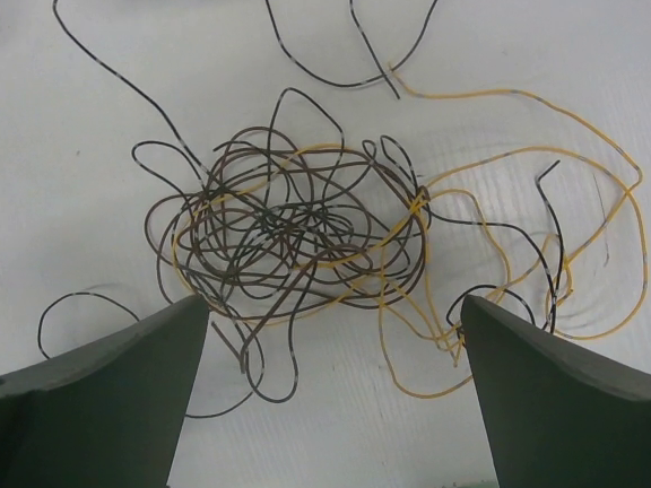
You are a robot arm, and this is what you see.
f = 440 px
**Which lies at the greater depth: point (497, 441) or point (537, 119)? Return JSON.**
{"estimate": "point (537, 119)"}

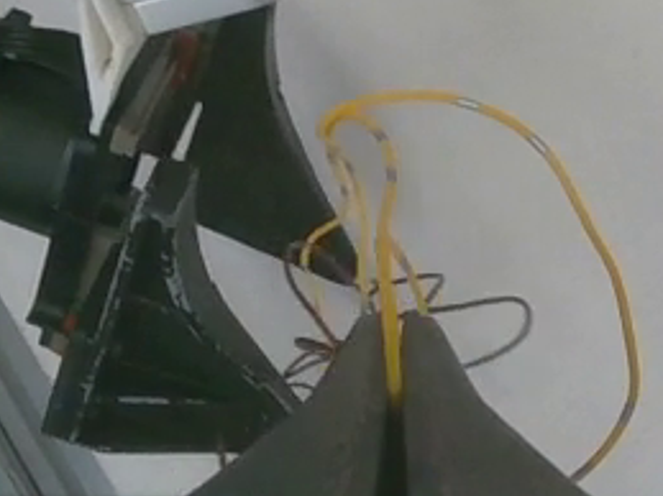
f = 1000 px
**Which lies at the greater depth: point (654, 121) or point (170, 210)? Return JSON.**
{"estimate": "point (654, 121)"}

